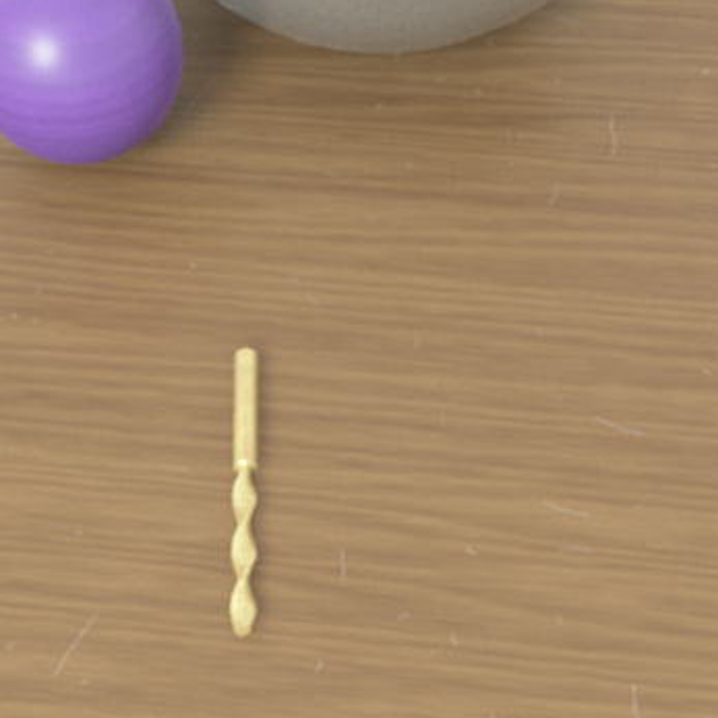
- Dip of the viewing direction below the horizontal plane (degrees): 53
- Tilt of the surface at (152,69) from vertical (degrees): 13
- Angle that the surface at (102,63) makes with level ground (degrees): 63
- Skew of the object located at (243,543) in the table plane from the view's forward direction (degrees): 5
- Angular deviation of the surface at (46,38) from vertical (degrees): 42
